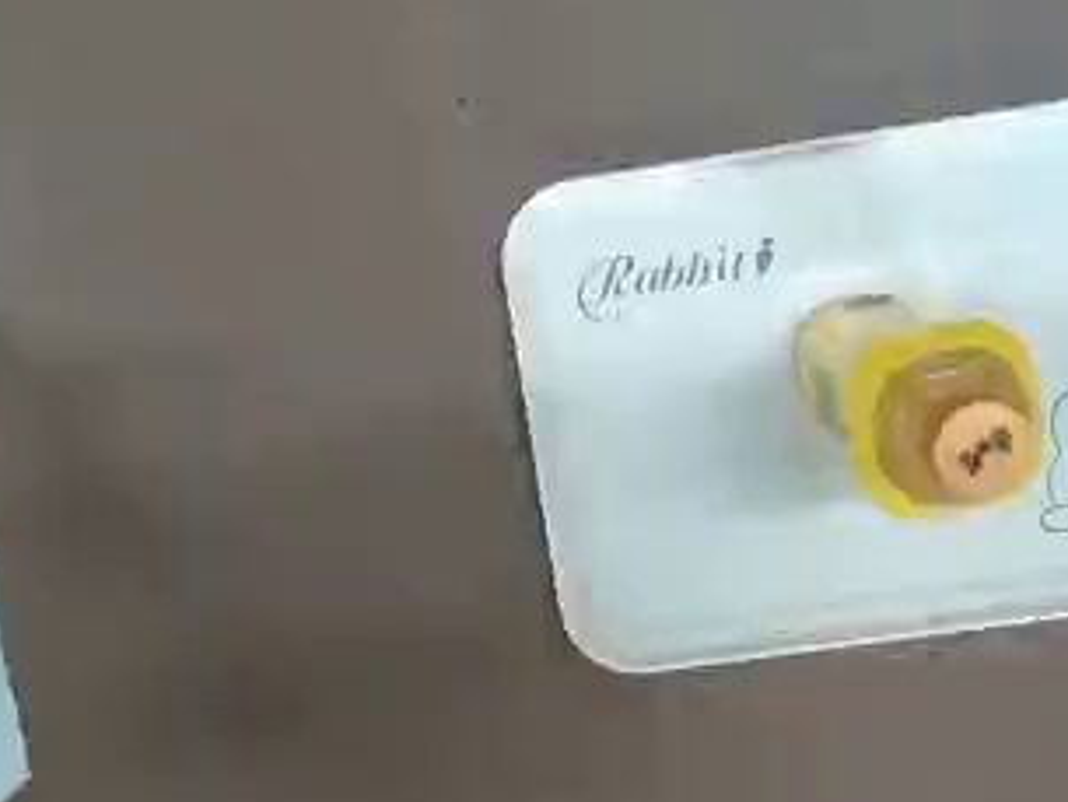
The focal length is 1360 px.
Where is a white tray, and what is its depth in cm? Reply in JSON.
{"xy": [712, 534], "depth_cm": 60.8}
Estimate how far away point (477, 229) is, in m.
0.59
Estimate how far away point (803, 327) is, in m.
0.58
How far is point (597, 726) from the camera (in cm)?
63.1
